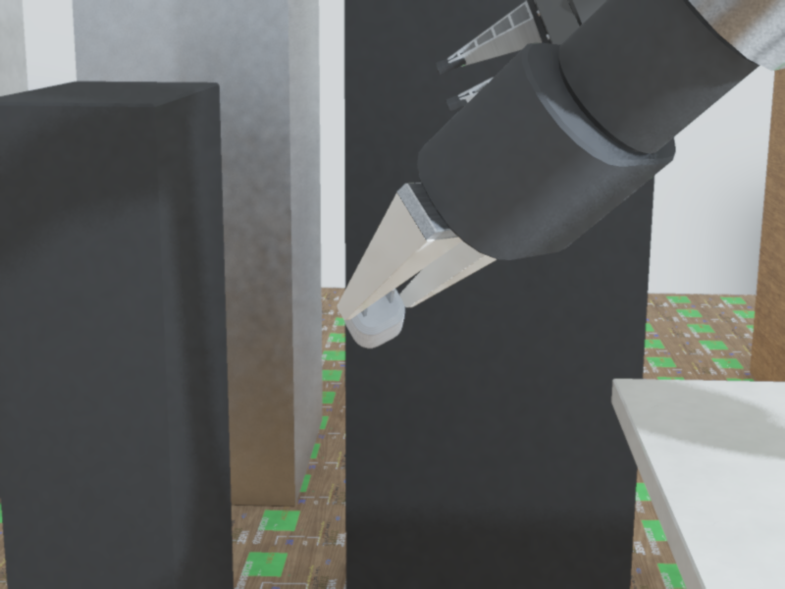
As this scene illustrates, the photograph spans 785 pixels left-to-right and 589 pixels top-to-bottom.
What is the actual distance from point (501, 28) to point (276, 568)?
1838mm

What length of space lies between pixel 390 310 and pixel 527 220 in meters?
0.101

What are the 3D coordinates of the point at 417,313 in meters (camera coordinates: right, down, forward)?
(0.046, 0.035, 2.163)

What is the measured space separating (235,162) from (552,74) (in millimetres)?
2366

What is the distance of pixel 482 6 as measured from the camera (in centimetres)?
202.8

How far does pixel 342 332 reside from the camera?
4.490 meters

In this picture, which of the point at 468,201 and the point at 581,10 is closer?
the point at 468,201

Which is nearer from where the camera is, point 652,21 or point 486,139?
point 652,21

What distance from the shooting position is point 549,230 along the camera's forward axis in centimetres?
43.2

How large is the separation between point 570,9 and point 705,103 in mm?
578

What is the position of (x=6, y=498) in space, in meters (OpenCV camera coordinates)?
(-0.550, 0.290, 1.682)

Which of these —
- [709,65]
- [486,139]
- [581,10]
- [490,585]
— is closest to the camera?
[709,65]

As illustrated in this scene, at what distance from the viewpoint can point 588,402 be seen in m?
2.188

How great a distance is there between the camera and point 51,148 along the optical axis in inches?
61.36

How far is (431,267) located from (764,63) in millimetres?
176

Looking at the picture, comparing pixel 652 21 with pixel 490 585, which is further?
pixel 490 585

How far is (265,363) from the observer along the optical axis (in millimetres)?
2843

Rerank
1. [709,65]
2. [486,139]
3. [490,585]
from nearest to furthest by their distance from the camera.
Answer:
[709,65]
[486,139]
[490,585]

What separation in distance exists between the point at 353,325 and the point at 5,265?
121.0cm

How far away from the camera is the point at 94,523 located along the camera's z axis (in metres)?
1.685

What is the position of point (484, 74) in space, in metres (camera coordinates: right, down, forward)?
(0.160, -0.383, 2.055)

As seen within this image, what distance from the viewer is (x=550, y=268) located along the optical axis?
6.992 ft

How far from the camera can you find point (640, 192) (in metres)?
2.091
